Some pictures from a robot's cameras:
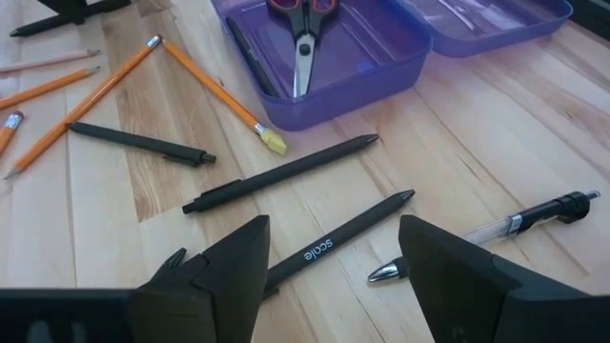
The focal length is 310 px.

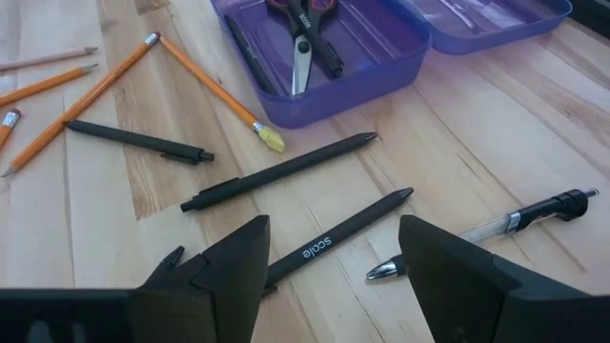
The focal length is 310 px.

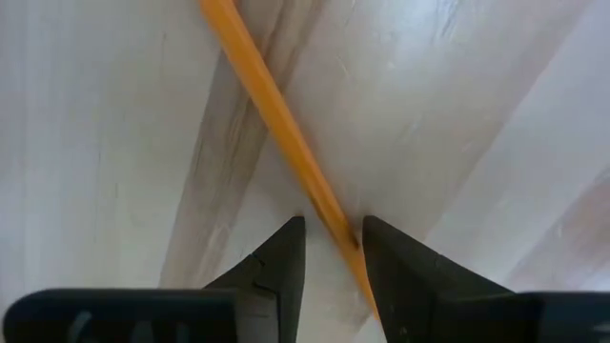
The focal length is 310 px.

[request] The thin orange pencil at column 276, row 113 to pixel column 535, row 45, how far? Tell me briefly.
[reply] About 7.2 centimetres.
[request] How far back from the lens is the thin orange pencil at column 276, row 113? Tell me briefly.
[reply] Somewhere near 8.3 centimetres.
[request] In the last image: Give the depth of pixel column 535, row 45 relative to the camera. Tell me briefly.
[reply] It's 8.3 centimetres away.
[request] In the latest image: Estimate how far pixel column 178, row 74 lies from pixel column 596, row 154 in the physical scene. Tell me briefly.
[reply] They're about 13.0 centimetres apart.
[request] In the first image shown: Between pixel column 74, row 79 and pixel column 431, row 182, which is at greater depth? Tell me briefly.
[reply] pixel column 74, row 79
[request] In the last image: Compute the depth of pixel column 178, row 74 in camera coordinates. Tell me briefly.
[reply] 7.9 centimetres or so.
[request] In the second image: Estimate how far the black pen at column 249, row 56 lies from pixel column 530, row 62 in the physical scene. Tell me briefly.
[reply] That's roughly 23.8 centimetres.
